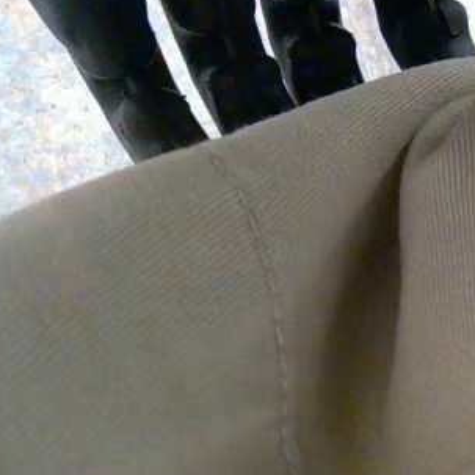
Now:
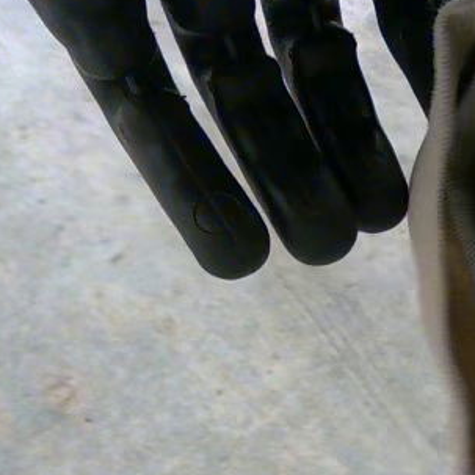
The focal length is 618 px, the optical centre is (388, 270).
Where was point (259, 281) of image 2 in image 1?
out of view
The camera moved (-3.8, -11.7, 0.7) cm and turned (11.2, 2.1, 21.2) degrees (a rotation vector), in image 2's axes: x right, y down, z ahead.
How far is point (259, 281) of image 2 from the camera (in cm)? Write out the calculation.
Same point in image 1: out of view, so can't triangulate
Estimated depth ≈ 66.8 cm
